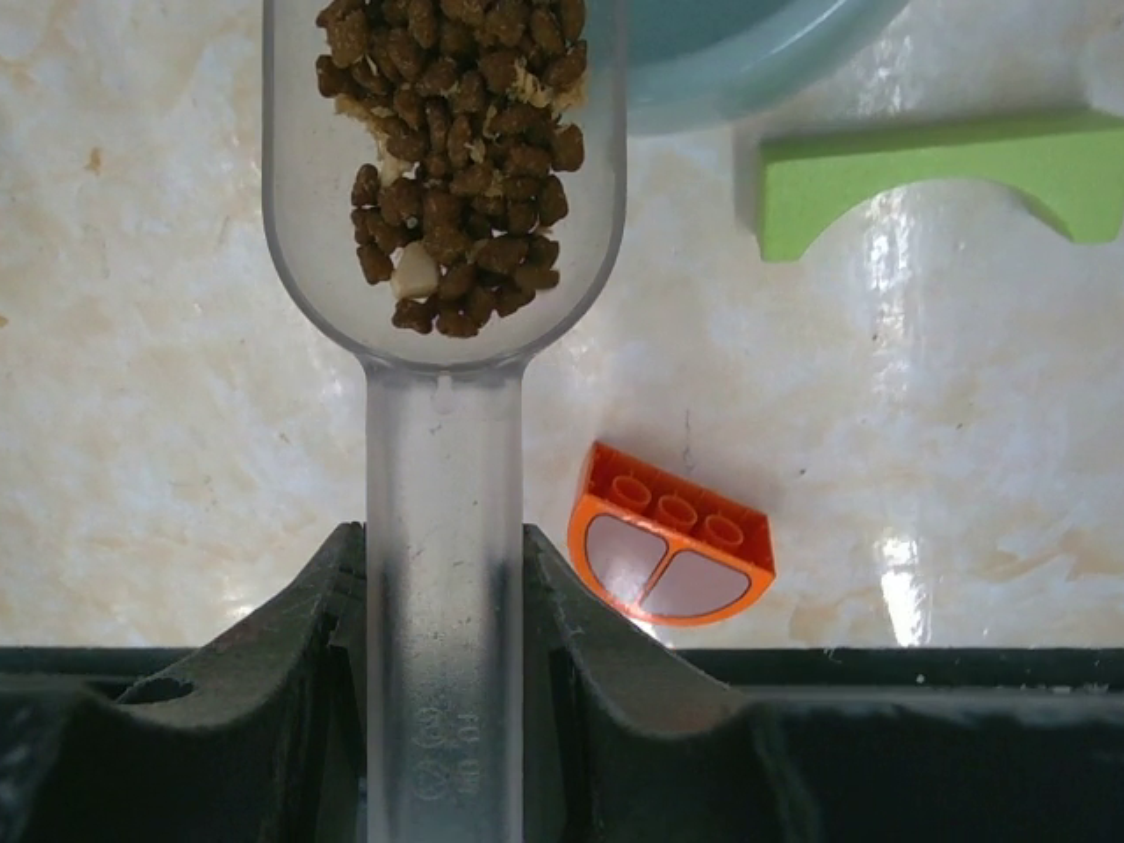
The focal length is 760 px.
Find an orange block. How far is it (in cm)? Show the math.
Location: (670, 545)
Endpoints: (574, 512), (762, 593)
Span in pixels = √((762 − 574)² + (593 − 512)²) = 205 px
Physical span ≈ 6.3 cm
Depth = focal length × physical span / span in pixels = 760 × 6.3 / 205 = 23.4 cm
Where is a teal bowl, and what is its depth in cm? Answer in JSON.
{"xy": [726, 53], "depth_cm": 14.8}
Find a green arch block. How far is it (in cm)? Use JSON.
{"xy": [1063, 157], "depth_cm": 16.4}
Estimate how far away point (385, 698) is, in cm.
11.2
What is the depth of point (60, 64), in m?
0.237
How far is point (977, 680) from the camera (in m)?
0.264
